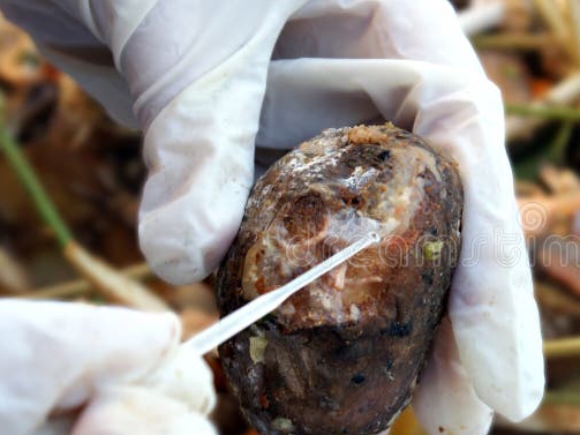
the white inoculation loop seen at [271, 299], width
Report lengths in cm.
0.4 centimeters
